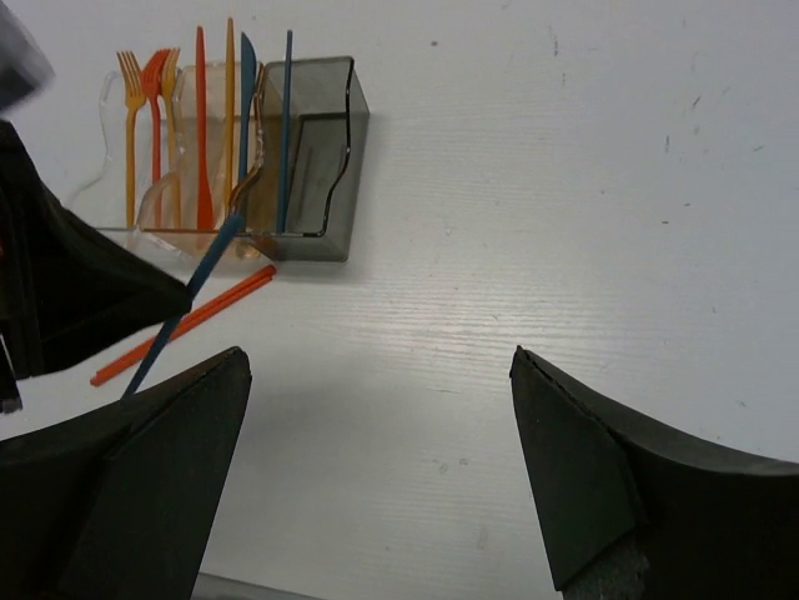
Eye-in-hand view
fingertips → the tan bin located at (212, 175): 35.8 centimeters.
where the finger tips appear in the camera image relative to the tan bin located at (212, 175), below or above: Below.
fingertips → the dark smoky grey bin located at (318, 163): 33.3 centimeters.
